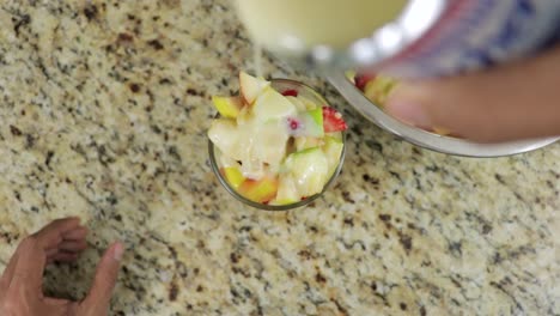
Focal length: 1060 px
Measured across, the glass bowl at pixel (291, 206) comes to 8.9 cm.
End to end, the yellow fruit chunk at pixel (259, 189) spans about 2.5 cm.
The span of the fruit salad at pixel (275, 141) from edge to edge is 9.0 cm.
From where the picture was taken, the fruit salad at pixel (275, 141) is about 66.3 cm away.
